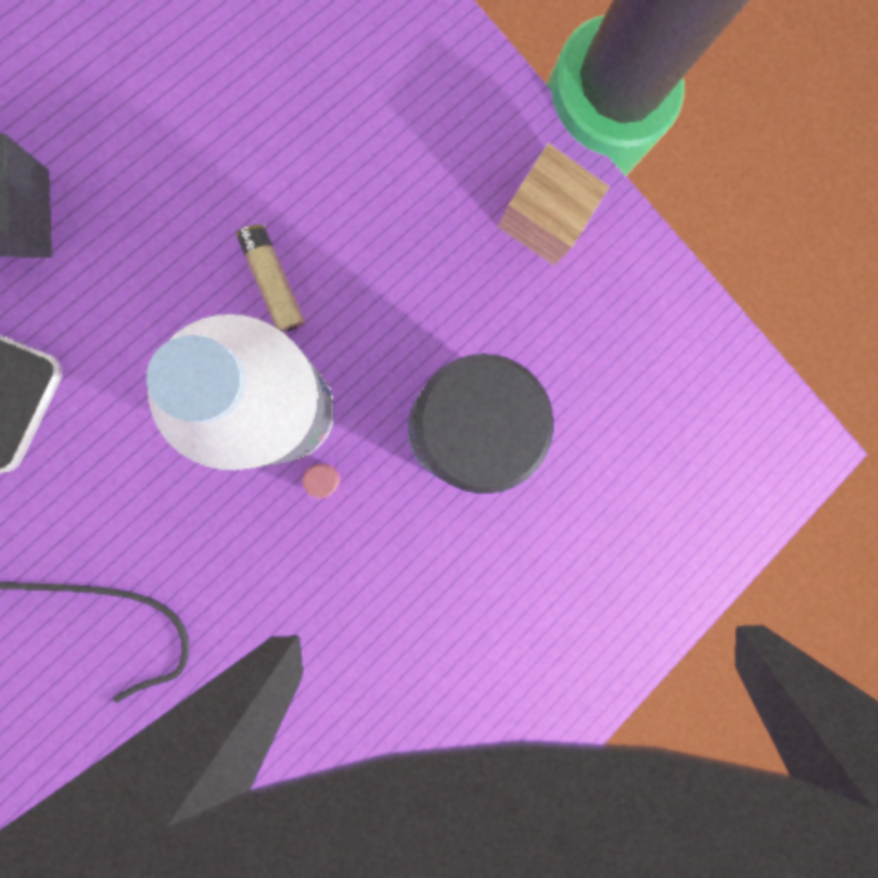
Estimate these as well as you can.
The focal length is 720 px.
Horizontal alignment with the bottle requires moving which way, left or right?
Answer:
Left.
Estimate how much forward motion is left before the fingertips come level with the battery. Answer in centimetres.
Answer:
Roughly 33.6 cm.
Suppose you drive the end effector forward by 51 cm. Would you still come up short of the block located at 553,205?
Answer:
No.
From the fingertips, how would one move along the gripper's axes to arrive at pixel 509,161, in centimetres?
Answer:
Left 0.3 cm; up 14.1 cm; forward 40.1 cm.
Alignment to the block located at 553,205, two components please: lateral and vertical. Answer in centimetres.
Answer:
Right 2.4 cm; up 10.8 cm.
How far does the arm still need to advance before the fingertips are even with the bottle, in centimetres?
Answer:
Roughly 13.2 cm.
